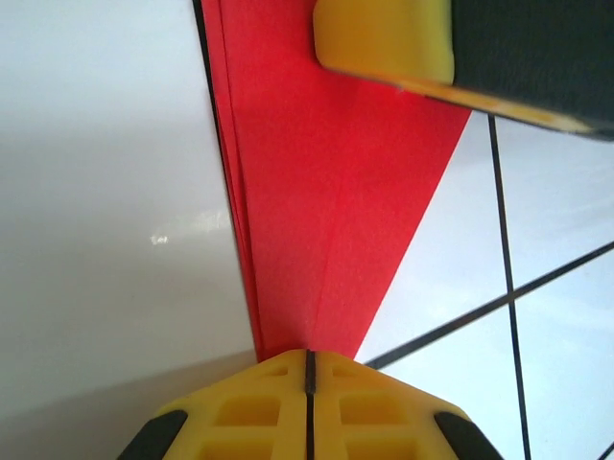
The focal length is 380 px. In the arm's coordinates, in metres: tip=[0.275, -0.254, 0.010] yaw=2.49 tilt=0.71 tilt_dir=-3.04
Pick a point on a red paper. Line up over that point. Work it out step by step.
Red paper: pixel (336, 158)
Where the gripper would land: (303, 365)
Gap right in the picture ≈ 0.009 m
Gap up in the picture ≈ 0.054 m
Picture right, in the arm's axes = (cos(yaw), sin(yaw)) = (cos(2.49), sin(2.49)) = (-0.795, 0.606)
Picture up, in the arm's axes = (-sin(yaw), cos(yaw)) = (-0.606, -0.795)
Move = gap right · picture right + gap up · picture up = 0.009 · (-0.795, 0.606) + 0.054 · (-0.606, -0.795) = (-0.040, -0.037) m
Target = tip + move = (0.275, -0.254) + (-0.040, -0.037) = (0.235, -0.291) m
Distance to move = √((-0.040)² + (-0.037)²) = 0.054 m
Lined up before the move (within 0.02 m)? 0.054 ≥ 0.02, so no
